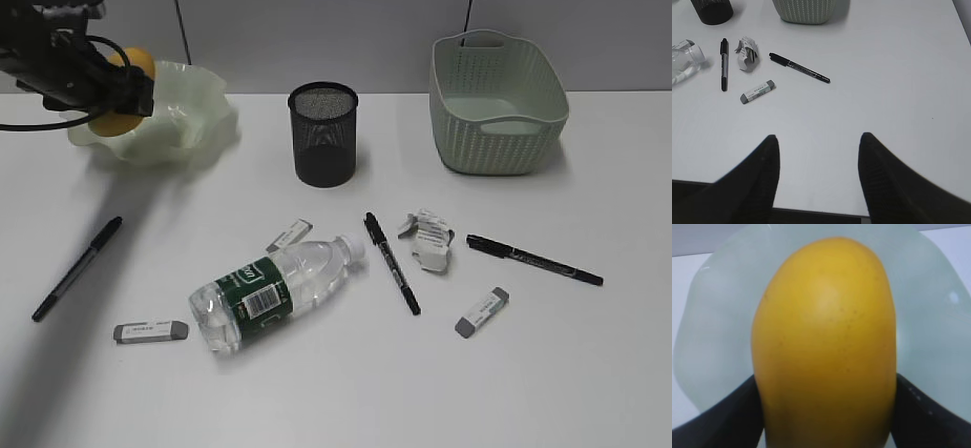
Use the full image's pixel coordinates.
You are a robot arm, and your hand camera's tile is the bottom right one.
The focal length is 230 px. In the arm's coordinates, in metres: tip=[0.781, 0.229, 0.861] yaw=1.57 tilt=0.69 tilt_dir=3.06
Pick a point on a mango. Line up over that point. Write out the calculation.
Mango: at (823, 345)
Spot straight below the gripper: (827, 390)
Error right in the picture ≈ -0.005 m
Error up in the picture ≈ 0.013 m
Picture right, in the arm's axes = (cos(yaw), sin(yaw)) = (cos(1.57), sin(1.57)) = (0.001, 1.000)
Picture up, in the arm's axes = (-sin(yaw), cos(yaw)) = (-1.000, 0.001)
Move = error right * picture right + error up * picture up = -0.005 * (0.001, 1.000) + 0.013 * (-1.000, 0.001) = (-0.013, -0.005) m
New position = tip + move = (0.781, 0.229) + (-0.013, -0.005) = (0.768, 0.224) m
Distance to move = sqrt((-0.013)^2 + (-0.005)^2) = 0.014 m
Lined up to begin with (within 0.02 m)? 0.014 < 0.02, so yes
